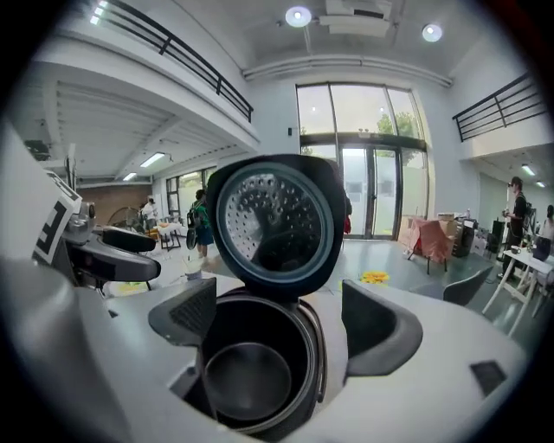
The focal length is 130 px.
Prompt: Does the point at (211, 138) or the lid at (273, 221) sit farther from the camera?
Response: The point at (211, 138).

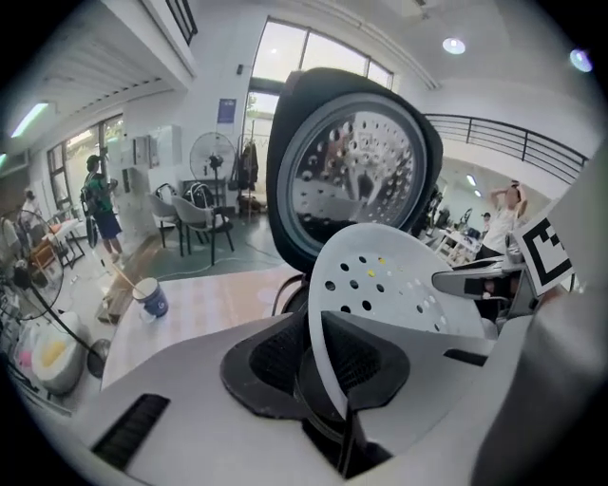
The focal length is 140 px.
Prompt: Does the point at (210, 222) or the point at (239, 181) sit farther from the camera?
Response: The point at (239, 181).

